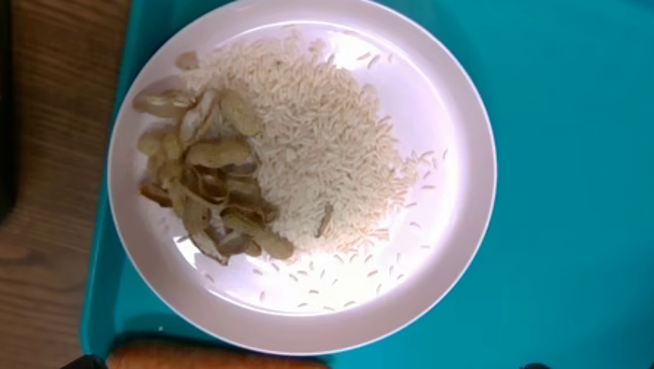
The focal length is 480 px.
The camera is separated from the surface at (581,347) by 30.0 centimetres.
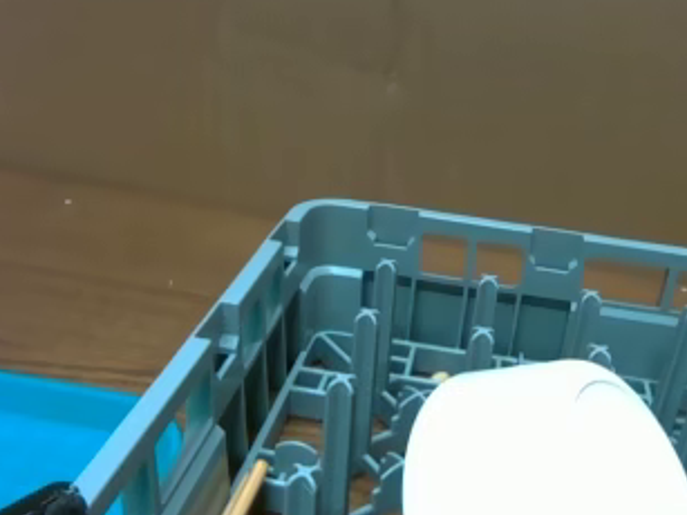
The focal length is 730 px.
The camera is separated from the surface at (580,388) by 22.7 centimetres.
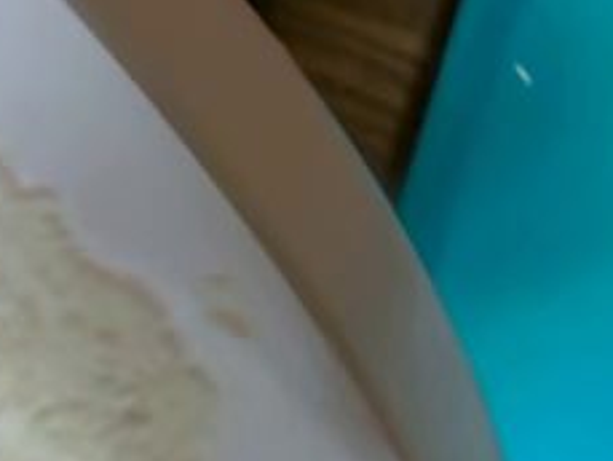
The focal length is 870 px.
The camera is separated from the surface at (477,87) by 22.8 centimetres.
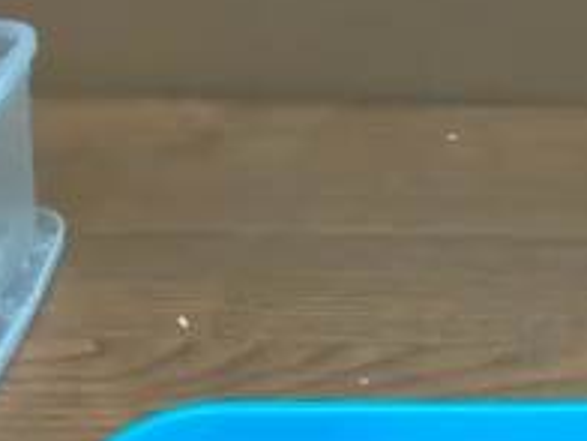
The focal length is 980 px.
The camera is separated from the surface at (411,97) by 61.8 centimetres.
